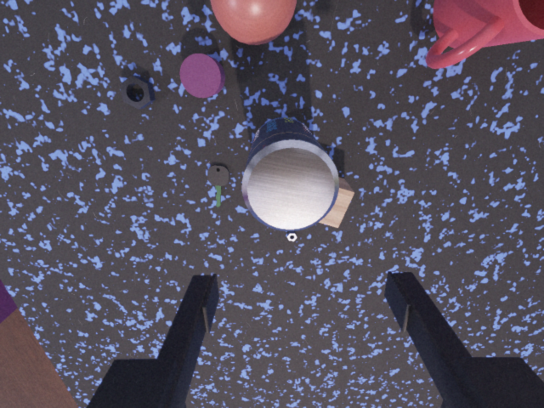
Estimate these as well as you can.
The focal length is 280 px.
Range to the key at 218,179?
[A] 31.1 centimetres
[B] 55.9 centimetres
A
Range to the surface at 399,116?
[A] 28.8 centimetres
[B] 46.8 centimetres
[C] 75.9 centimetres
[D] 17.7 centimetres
A
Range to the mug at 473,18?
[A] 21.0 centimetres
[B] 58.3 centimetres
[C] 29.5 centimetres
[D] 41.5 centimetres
A
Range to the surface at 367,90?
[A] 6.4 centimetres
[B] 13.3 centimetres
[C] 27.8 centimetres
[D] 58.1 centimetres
C
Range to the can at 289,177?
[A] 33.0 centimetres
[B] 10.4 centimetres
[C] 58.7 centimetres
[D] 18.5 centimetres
D
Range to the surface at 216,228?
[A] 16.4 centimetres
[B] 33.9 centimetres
B
